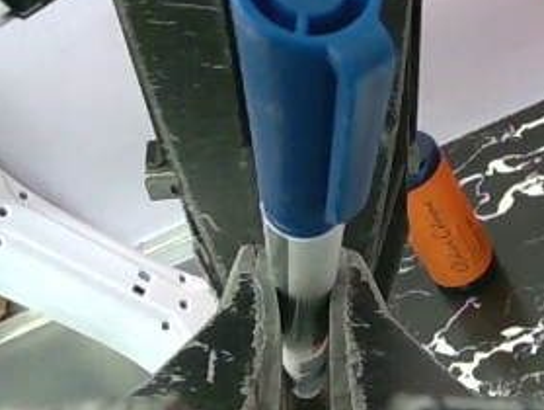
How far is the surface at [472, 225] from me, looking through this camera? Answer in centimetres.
approximately 57.8 cm
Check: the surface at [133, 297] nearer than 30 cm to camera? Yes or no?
no
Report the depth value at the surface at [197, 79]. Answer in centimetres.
approximately 16.0 cm
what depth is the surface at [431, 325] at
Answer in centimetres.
approximately 61.0 cm
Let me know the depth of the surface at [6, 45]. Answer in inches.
approximately 27.8 in
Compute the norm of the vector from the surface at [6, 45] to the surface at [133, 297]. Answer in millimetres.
approximately 352 mm
